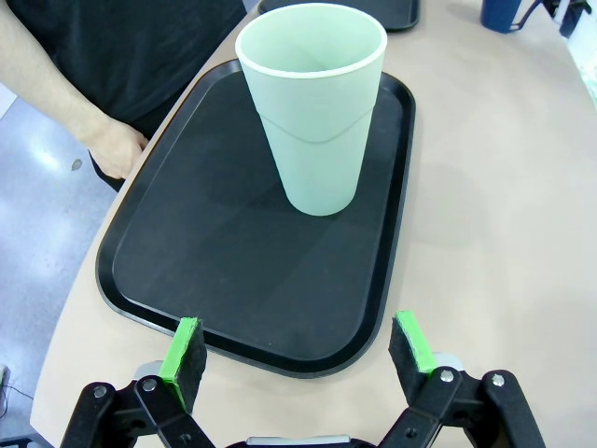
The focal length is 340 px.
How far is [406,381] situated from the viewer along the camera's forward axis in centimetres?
11.1

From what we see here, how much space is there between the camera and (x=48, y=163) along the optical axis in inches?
64.20

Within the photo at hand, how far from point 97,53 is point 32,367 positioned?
1.46m

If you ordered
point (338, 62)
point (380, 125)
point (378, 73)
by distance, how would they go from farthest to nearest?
point (380, 125) → point (338, 62) → point (378, 73)

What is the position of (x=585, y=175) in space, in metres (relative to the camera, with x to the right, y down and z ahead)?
(0.349, -0.065, 0.300)

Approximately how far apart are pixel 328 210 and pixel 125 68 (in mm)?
359

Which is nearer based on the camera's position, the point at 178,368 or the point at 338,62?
the point at 178,368

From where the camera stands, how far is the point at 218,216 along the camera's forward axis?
308 millimetres

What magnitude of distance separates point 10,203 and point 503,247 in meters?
2.34

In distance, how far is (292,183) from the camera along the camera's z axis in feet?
0.86

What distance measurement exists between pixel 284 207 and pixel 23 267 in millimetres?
1748

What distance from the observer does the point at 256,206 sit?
0.31 m

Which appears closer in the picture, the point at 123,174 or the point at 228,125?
the point at 228,125

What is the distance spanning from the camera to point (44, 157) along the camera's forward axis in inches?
65.62

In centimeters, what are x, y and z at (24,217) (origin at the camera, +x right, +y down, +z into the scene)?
(-155.0, -6.6, 147.1)

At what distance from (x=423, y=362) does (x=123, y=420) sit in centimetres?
9.8

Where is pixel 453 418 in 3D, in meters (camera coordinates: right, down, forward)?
(0.050, 0.061, 0.089)

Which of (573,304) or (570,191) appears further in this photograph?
(570,191)

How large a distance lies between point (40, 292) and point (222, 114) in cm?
150.6

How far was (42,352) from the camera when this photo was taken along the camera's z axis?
1125 millimetres

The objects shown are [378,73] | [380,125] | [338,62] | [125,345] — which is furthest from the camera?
[380,125]

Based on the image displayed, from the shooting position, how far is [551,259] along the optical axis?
26.1cm

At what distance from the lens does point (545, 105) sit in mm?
353
